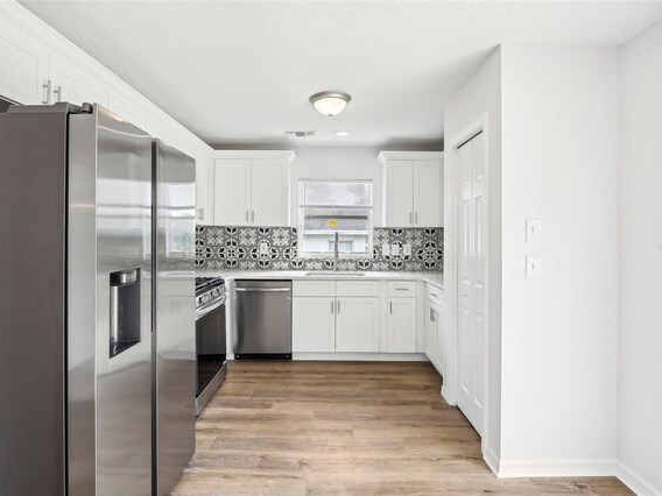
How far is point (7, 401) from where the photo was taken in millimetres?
1428

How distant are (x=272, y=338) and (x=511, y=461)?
2.68 meters

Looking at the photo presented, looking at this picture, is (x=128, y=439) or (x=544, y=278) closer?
(x=128, y=439)

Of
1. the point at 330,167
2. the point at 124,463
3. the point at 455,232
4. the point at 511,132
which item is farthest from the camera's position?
the point at 330,167

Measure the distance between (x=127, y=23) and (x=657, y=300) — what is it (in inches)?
118

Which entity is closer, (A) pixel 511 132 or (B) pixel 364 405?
(A) pixel 511 132

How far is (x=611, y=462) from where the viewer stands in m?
2.38

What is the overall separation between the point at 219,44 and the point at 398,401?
9.26 ft

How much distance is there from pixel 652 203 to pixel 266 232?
12.7ft

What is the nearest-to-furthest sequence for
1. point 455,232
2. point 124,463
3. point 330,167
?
1. point 124,463
2. point 455,232
3. point 330,167

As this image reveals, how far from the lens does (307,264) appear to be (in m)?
5.18

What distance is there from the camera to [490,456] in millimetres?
2463

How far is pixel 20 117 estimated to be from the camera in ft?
4.68

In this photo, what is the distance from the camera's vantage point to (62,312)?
1.43m

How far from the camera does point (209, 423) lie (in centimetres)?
295

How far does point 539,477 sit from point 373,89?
105 inches

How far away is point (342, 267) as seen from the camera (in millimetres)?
5181

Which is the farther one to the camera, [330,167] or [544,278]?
[330,167]

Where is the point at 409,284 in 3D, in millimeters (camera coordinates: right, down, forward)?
(828, 386, 4495)

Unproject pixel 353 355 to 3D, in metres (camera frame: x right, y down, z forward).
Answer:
(0.24, 1.15, 4.54)

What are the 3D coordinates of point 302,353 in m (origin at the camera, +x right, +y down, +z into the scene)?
(-0.30, 1.12, 4.53)

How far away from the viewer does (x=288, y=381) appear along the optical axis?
3.87m

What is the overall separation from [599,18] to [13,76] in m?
2.75
